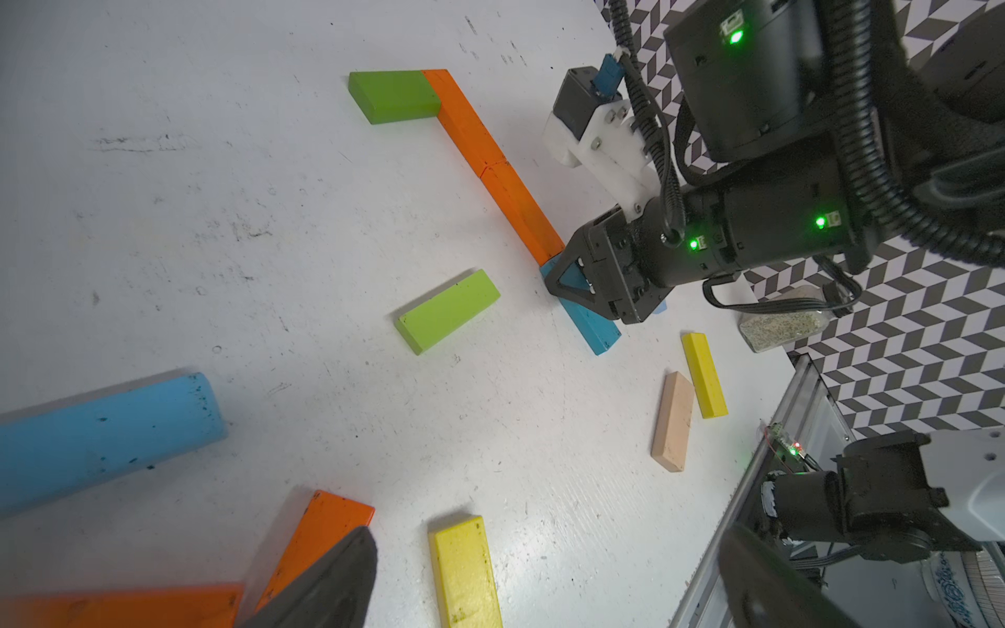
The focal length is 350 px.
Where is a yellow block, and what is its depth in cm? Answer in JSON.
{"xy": [462, 561], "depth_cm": 19.2}
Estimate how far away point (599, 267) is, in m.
0.24
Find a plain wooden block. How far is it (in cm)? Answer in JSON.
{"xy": [678, 391], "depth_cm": 34.7}
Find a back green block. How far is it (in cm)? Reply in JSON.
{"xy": [431, 321], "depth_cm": 23.2}
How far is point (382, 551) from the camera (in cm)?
18.4
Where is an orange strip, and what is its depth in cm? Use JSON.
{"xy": [333, 515], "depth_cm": 16.8}
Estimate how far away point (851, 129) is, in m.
0.13
